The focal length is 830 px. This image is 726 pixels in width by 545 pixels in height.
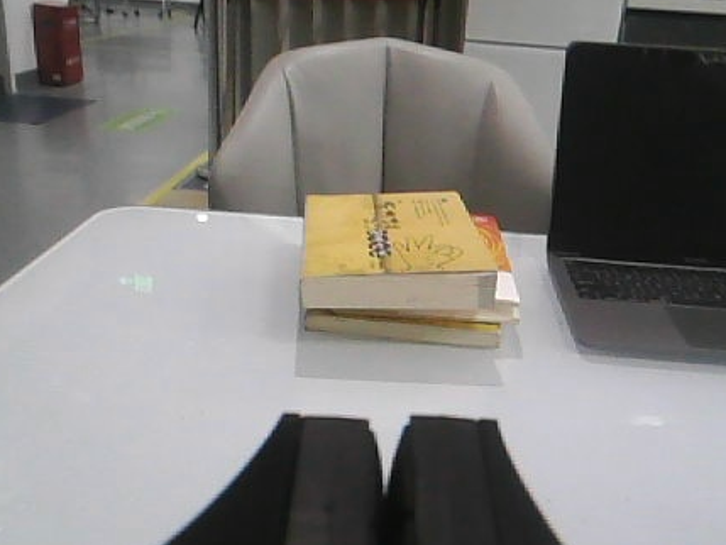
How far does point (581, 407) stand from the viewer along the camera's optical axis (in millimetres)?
559

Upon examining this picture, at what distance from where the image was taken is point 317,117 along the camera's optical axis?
3.816 ft

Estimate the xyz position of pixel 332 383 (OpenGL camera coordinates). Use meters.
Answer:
(-0.021, -0.077, -0.576)

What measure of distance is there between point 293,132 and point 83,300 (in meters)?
0.522

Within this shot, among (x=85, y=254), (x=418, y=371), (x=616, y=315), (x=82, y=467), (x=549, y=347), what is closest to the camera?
(x=82, y=467)

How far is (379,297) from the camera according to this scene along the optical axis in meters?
0.600

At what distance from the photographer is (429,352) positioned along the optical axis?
2.053 feet

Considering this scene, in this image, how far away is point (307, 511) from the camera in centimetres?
9.1

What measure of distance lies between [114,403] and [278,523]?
48.2cm

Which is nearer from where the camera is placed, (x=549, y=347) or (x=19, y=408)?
(x=19, y=408)

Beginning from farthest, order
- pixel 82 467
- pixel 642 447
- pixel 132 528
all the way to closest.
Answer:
pixel 642 447, pixel 82 467, pixel 132 528

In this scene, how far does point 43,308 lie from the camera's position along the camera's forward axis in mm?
675

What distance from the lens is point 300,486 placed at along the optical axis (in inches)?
3.77

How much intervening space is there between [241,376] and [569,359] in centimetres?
24.7

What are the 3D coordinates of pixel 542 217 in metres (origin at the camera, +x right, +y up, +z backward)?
(0.237, 0.073, -1.092)

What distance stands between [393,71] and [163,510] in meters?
0.878

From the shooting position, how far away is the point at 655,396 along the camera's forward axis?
578 millimetres

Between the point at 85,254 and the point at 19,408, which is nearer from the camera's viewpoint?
the point at 19,408

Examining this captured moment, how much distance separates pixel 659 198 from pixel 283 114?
21.26 inches

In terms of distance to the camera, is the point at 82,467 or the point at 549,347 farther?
the point at 549,347

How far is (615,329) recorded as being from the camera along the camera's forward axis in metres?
0.663

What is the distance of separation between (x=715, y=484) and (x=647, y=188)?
0.394 metres

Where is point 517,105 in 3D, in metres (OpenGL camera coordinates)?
(0.216, 0.234, -1.163)
